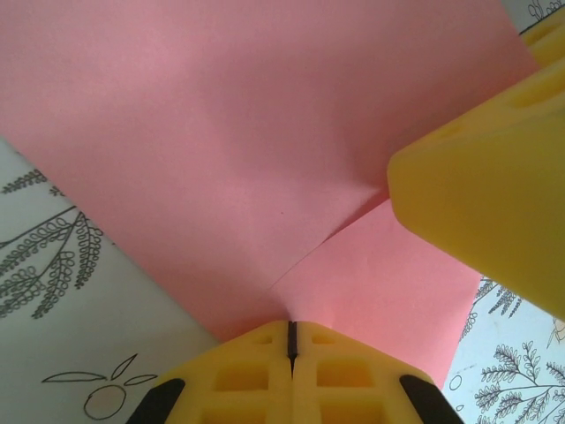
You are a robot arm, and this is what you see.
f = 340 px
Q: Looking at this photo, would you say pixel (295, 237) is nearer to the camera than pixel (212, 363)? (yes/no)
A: no
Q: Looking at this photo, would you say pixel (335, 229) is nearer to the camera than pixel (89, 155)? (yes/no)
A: no
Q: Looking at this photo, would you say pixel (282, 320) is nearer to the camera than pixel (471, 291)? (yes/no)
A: yes
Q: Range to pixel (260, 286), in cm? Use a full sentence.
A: The distance from the camera to pixel (260, 286) comes out to 9.0 cm.
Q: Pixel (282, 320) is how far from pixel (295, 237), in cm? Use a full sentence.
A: The segment joining pixel (295, 237) and pixel (282, 320) has a length of 2.3 cm.
